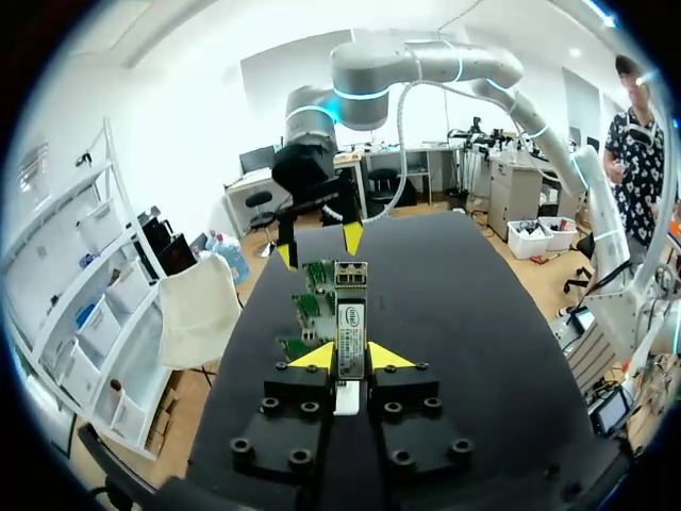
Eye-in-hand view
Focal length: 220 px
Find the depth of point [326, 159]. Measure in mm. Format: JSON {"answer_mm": 319}
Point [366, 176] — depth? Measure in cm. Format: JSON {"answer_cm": 238.9}
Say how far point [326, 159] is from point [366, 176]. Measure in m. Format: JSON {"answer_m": 2.226}
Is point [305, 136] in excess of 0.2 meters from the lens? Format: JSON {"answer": true}
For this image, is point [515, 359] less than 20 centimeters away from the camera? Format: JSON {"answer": false}
